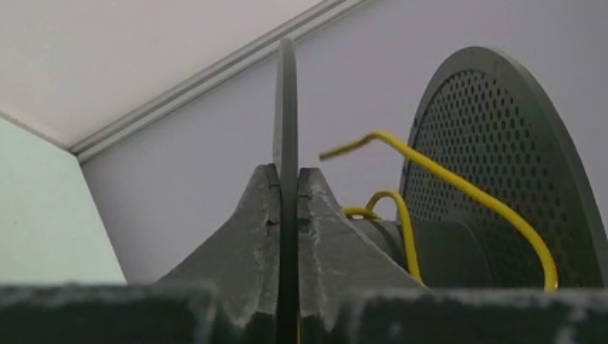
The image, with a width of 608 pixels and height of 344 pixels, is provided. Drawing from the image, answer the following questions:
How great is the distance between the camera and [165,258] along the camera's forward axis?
3.195 ft

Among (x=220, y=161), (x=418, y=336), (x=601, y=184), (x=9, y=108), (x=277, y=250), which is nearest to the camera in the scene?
(x=418, y=336)

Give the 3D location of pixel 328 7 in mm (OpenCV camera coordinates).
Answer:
(41, -272, 992)

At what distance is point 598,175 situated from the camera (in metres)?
0.894

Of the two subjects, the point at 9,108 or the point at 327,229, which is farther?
the point at 9,108

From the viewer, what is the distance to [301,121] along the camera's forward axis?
988 millimetres

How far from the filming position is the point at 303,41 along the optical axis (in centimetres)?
101.7

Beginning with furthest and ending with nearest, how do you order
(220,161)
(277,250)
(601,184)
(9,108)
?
(220,161) → (601,184) → (9,108) → (277,250)

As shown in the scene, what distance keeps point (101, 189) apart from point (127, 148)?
0.079 meters

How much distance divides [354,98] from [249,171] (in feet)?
0.673

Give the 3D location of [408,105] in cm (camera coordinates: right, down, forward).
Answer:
(16.5, -10.6, 96.4)

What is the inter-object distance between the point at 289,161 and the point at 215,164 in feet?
2.876

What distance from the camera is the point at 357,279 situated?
3.28 inches

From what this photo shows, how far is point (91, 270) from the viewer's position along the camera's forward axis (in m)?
0.820

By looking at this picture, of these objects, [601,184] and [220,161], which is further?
[220,161]

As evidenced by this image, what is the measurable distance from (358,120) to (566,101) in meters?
0.317

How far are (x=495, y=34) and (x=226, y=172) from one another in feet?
1.594

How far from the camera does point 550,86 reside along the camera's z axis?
936 mm

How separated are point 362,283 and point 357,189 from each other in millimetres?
871

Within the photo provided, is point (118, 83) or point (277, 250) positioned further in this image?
point (118, 83)

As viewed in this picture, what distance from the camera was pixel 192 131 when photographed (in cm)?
101.7

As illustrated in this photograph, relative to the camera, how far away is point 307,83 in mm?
1000

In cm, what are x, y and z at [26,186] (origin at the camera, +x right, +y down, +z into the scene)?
(-34.3, 1.8, 75.5)
